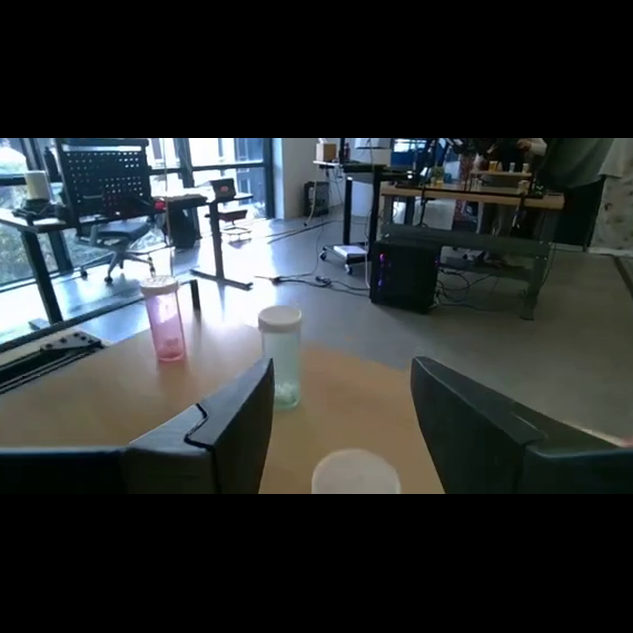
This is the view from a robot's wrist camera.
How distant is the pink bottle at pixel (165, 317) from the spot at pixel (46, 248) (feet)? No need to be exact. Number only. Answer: 12
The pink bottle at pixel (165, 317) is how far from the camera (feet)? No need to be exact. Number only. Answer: 1
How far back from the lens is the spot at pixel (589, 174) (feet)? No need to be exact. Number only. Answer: 13
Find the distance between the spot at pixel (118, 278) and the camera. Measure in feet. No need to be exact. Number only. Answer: 11
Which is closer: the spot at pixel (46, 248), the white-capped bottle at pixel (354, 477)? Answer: white-capped bottle at pixel (354, 477)
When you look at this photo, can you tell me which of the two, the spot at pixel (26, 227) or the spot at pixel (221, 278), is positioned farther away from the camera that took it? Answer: spot at pixel (221, 278)
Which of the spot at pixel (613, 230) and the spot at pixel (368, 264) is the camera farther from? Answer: spot at pixel (613, 230)
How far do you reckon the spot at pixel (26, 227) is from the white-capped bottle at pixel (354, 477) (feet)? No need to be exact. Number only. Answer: 8
